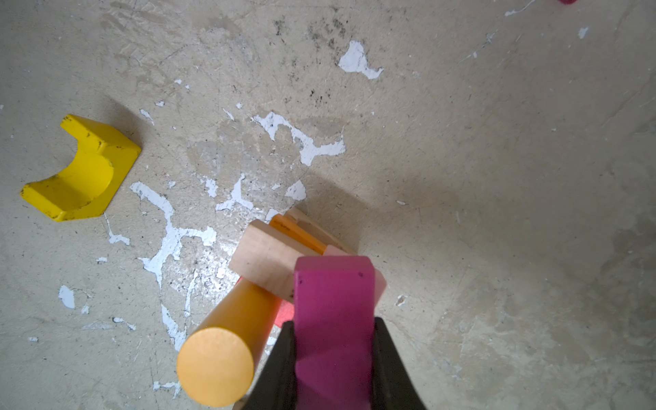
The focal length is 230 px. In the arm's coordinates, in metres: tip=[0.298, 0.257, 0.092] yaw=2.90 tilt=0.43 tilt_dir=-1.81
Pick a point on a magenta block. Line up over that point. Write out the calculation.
Magenta block: pixel (333, 301)
Where the gripper would land: (325, 336)
Gap right in the image ≈ 0.003 m
Gap up in the image ≈ 0.018 m
Image right, in the arm's axes = (cos(yaw), sin(yaw)) = (cos(2.90), sin(2.90)) = (-0.971, 0.239)
Image up, in the arm's axes = (-sin(yaw), cos(yaw)) = (-0.239, -0.971)
Move = gap right × image right + gap up × image up = 0.003 × (-0.971, 0.239) + 0.018 × (-0.239, -0.971) = (-0.007, -0.017) m
Goal = tip + move = (0.298, 0.257) + (-0.007, -0.017) = (0.291, 0.240) m
Distance to move = √((-0.007)² + (-0.017)²) = 0.018 m
Lined up to begin with (within 0.02 m)? 0.018 < 0.02, so yes
